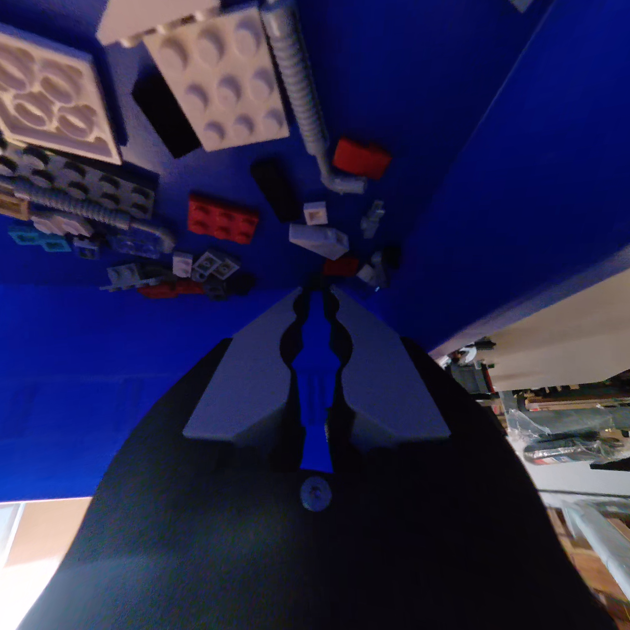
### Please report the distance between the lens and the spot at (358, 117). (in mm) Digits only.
71

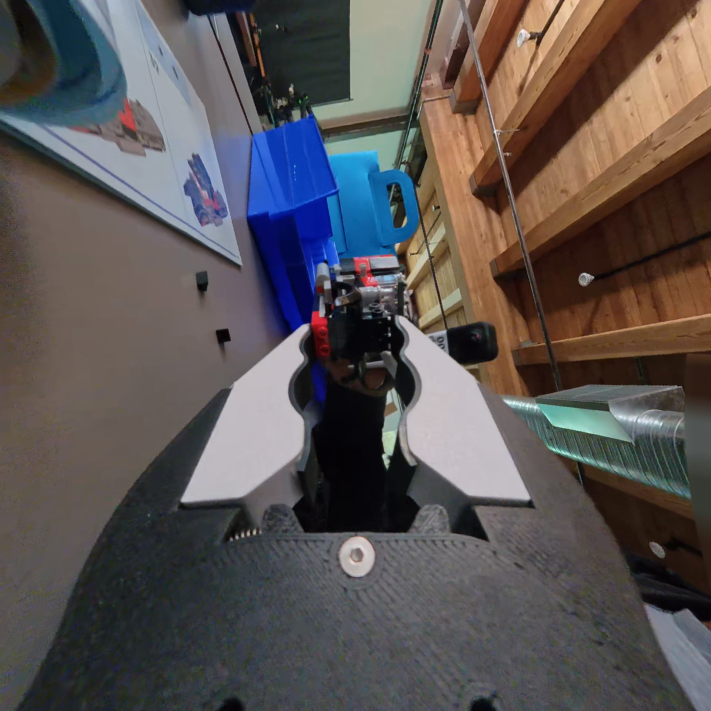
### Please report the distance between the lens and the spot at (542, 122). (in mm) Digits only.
3035

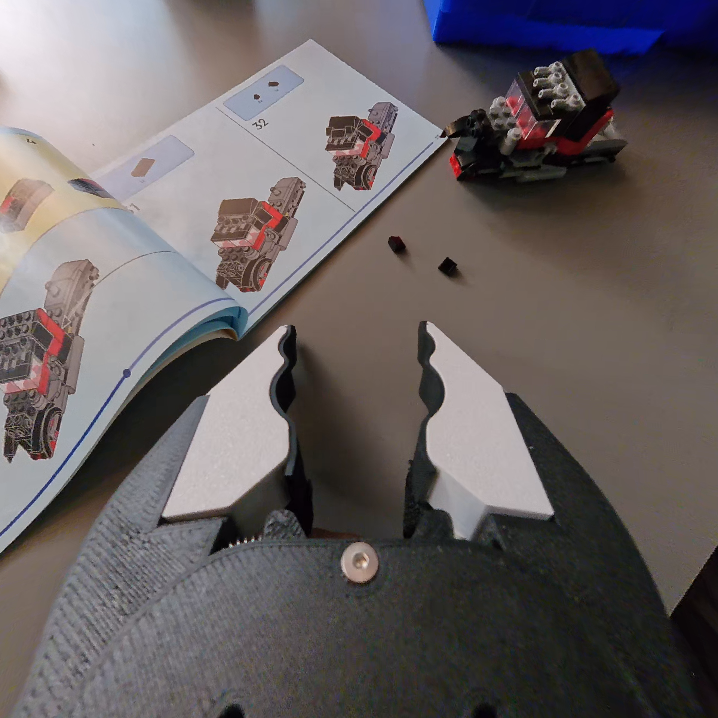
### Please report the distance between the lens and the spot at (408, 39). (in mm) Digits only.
231

